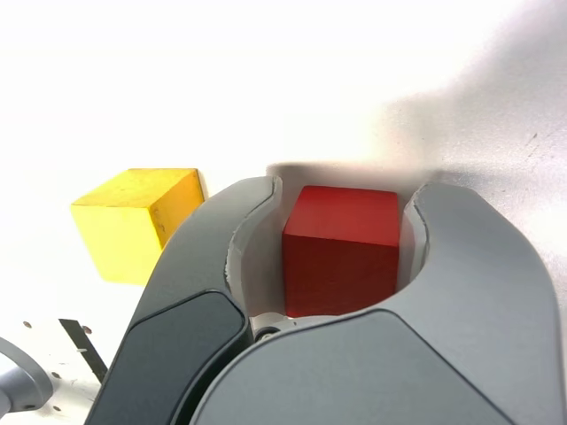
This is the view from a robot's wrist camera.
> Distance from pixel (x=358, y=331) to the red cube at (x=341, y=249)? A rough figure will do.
6cm
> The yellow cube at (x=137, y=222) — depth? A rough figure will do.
14cm
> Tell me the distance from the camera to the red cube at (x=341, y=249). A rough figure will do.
11cm
